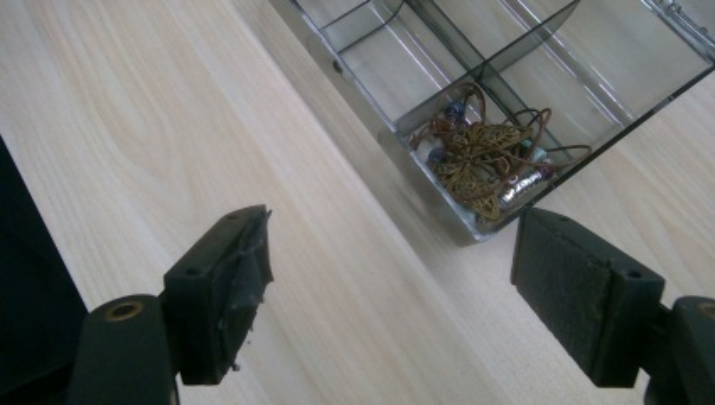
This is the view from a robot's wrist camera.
Q: how far apart the surface at (39, 248) and the brass filigree pendant at (484, 159)
Give it in millimeters.
A: 272 mm
Q: How far away from the viewer does the surface at (459, 152) sit? Give it in millimeters.
A: 166 mm
Q: Of the two, the surface at (56, 206) and the surface at (53, 314), which is closest to the camera?
A: The surface at (56, 206)
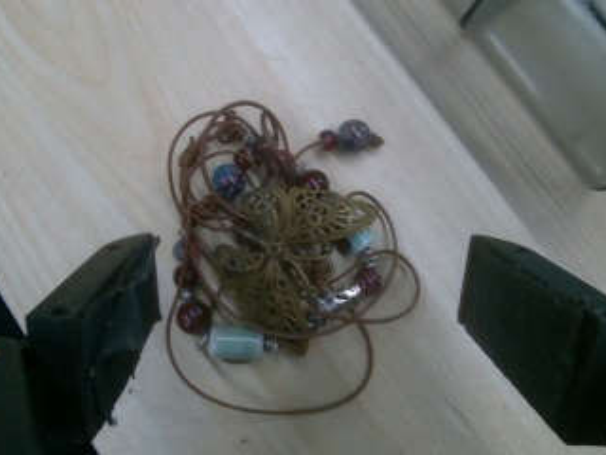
Q: how far apart the pale wooden worktop at (59, 114) and the surface at (182, 349)
Give it in millimeters.
A: 83 mm
Q: How far away from the viewer does the pale wooden worktop at (59, 114) sit? Give it in millimeters.
A: 124 mm
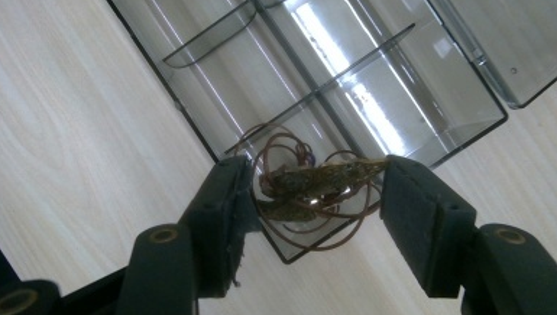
Q: how far apart the open lid at (517, 33) and the surface at (373, 80)
Give it in millimeters.
A: 88 mm
Q: How far away from the viewer does the surface at (485, 282) sit? Give it in millimeters.
A: 59 mm
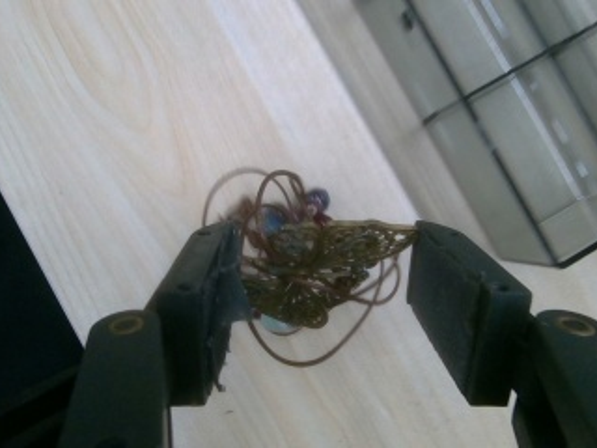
Q: how far apart the surface at (55, 99) and the surface at (543, 295)
Give it in millimeters.
A: 217 mm
Q: How far away from the viewer does the surface at (508, 111) sit? Give it in millimeters.
A: 172 mm
